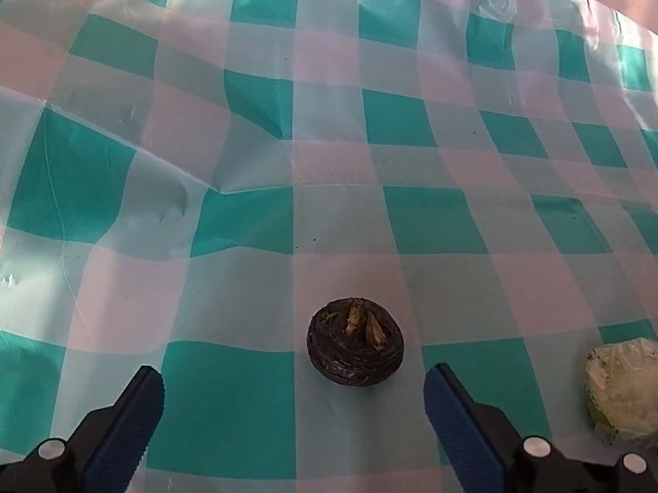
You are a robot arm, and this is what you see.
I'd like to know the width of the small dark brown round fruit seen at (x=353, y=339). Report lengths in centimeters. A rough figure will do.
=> 4 centimeters
